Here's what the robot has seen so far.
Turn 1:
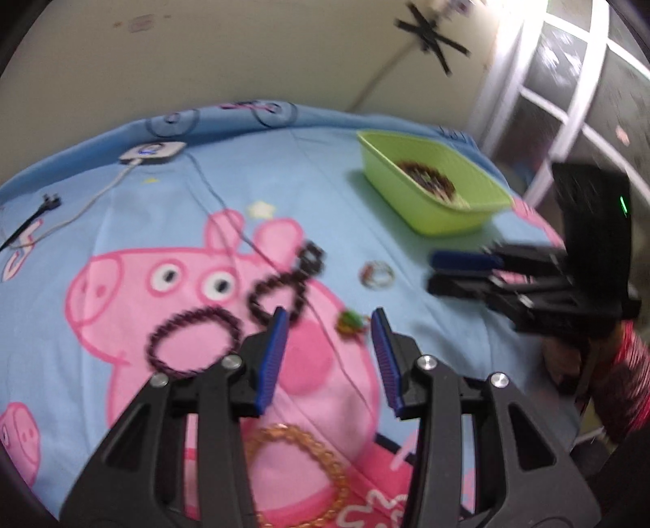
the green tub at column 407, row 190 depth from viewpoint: 8.7 in
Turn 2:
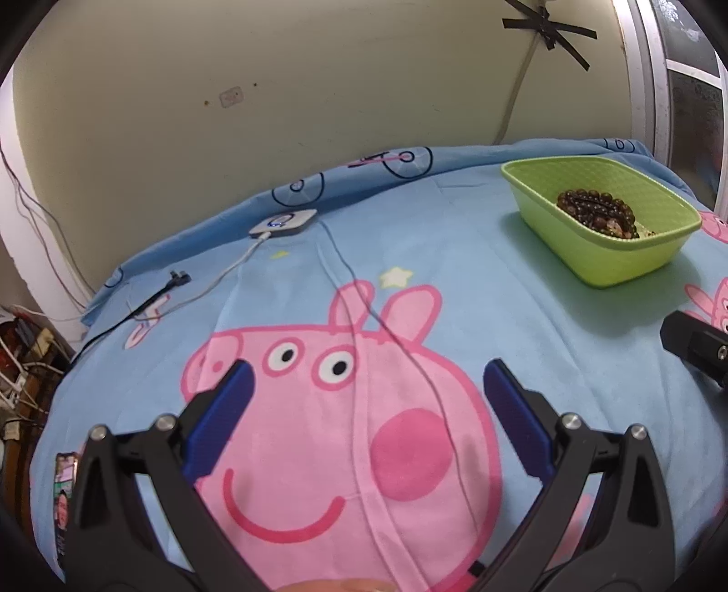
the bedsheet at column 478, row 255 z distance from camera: 8.8 in
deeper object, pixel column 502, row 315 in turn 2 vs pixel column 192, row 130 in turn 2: pixel column 192, row 130 in turn 2
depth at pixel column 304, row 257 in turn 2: 11.5 in
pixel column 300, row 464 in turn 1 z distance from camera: 3.9 in
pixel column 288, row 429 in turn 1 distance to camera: 4.4 in
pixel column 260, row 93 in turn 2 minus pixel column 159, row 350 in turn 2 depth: 2.6 in
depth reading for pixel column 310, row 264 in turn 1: 7.2 in
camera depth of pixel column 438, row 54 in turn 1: 14.4 in
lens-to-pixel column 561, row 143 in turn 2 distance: 12.8 in
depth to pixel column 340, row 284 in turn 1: 7.3 in
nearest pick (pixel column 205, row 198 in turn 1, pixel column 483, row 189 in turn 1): pixel column 205, row 198 in turn 1
